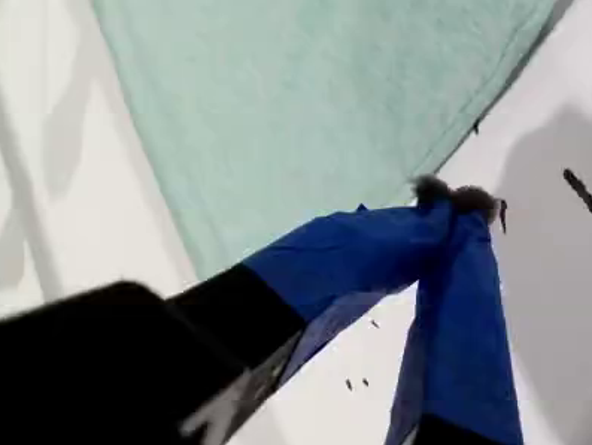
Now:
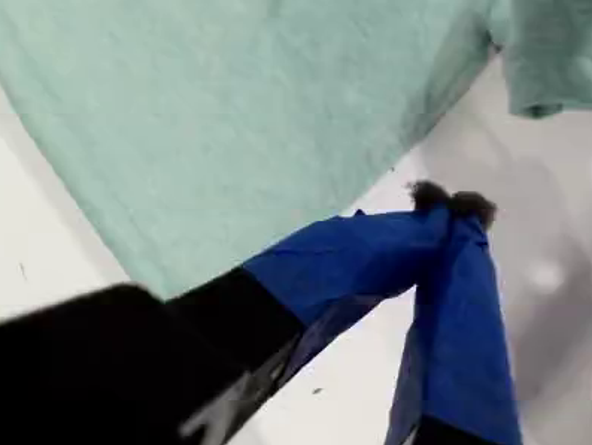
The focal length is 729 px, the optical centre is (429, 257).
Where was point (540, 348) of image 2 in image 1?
out of view
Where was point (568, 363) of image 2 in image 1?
out of view
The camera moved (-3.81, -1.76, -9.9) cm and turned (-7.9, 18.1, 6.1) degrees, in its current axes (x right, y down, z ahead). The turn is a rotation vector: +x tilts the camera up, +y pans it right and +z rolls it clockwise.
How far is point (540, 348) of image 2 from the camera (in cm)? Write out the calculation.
Match in image 1: out of view, so can't triangulate
Depth by eye ≈ 27.8 cm
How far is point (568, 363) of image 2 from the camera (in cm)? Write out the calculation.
Match in image 1: out of view, so can't triangulate
Depth by eye ≈ 27.5 cm
